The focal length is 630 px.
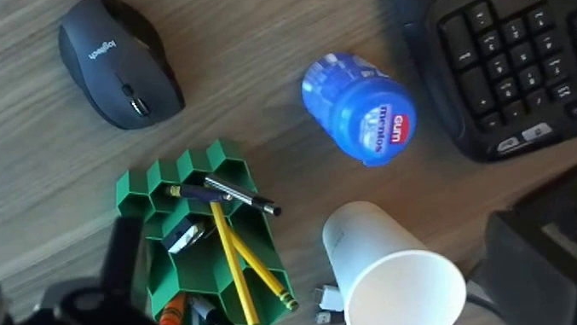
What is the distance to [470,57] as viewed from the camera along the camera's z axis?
0.472 m

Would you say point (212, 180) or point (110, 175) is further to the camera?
point (110, 175)

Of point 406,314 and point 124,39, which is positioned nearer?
point 124,39

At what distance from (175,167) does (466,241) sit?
0.915ft

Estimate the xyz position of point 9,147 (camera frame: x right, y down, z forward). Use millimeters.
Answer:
(-215, -11, 460)

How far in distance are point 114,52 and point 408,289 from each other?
0.275 metres

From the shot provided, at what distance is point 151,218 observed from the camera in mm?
477

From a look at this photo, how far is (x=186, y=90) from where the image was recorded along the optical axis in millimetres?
475

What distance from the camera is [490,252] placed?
0.167 metres

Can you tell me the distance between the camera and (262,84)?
0.488m

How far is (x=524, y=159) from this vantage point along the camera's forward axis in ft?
1.855

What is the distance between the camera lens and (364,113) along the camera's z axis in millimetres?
411

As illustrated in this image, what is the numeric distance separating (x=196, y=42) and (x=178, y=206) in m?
0.125

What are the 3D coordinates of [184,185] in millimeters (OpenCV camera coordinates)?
(-76, 17, 450)

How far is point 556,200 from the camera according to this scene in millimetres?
568

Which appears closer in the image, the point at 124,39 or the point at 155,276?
the point at 124,39

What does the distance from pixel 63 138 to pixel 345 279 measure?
0.240 m

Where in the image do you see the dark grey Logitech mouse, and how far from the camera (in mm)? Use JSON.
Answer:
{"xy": [121, 62], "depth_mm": 419}
